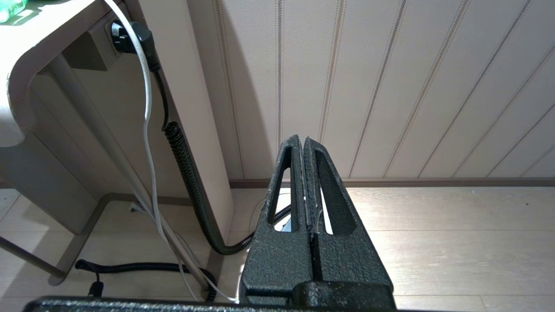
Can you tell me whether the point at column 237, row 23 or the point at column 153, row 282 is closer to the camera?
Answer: Comparing how far the point at column 237, row 23 and the point at column 153, row 282 are from the camera, the nearer is the point at column 237, row 23.
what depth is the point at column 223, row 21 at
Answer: The estimated depth of the point at column 223, row 21 from the camera is 54.4 centimetres.
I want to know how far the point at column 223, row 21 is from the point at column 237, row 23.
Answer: The real-world distance between the point at column 223, row 21 and the point at column 237, row 23 is approximately 2.7 centimetres.
